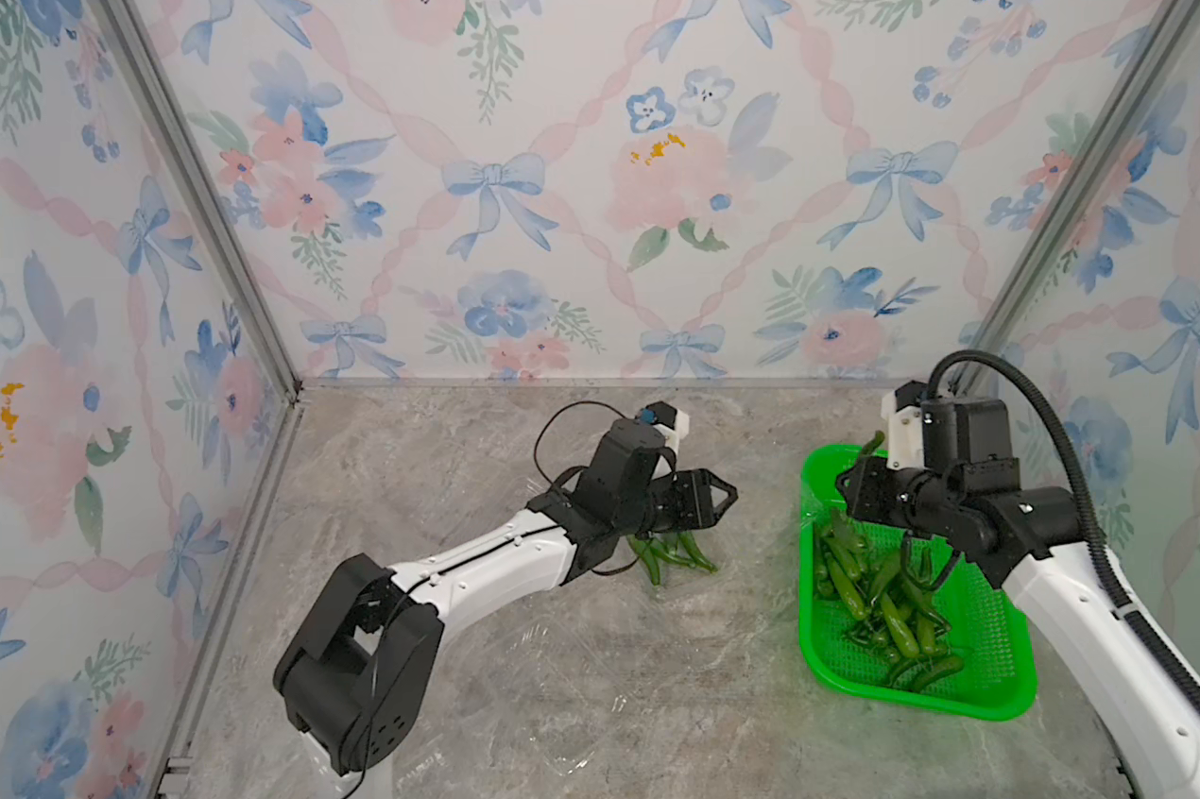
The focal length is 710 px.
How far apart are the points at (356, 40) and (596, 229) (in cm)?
38.7
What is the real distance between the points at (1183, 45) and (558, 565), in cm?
92.6
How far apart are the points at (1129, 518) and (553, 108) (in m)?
0.906
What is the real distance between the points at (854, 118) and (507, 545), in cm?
73.5
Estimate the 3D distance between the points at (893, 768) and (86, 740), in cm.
91.3
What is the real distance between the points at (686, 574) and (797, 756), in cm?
26.9
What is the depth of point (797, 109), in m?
0.908
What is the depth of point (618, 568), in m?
0.621
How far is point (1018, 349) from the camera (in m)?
1.132
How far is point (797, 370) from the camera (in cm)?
125.5
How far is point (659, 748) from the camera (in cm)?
85.1
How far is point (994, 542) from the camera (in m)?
0.540
